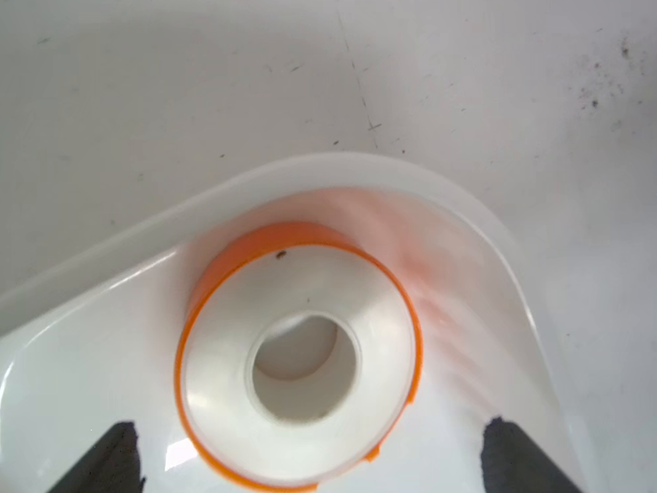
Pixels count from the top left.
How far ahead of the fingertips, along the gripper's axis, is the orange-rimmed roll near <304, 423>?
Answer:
The orange-rimmed roll near <304, 423> is 2.4 cm ahead.
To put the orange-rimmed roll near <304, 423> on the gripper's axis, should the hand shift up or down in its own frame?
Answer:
It's down in the gripper's frame.
